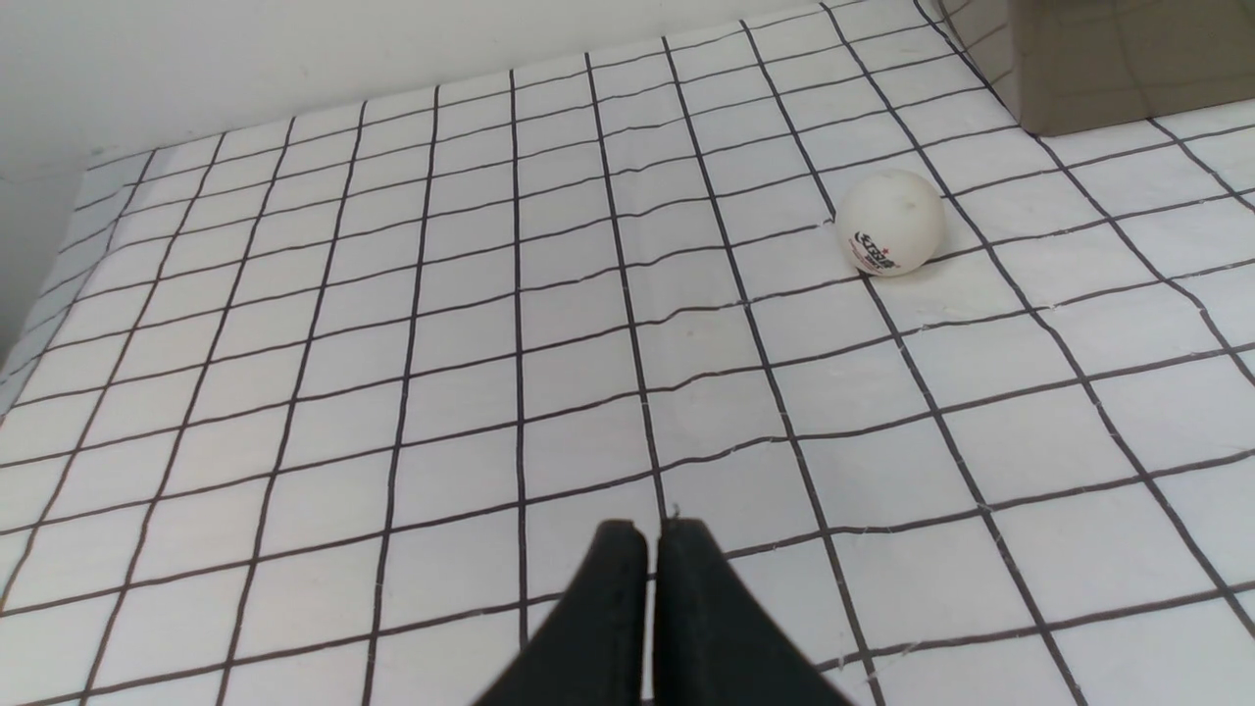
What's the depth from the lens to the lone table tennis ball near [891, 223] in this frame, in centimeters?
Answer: 32.0 centimeters or so.
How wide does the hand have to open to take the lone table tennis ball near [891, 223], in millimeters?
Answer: Around 39 millimeters, I'd say.
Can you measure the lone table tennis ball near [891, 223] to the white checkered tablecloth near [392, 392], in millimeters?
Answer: approx 199 millimeters
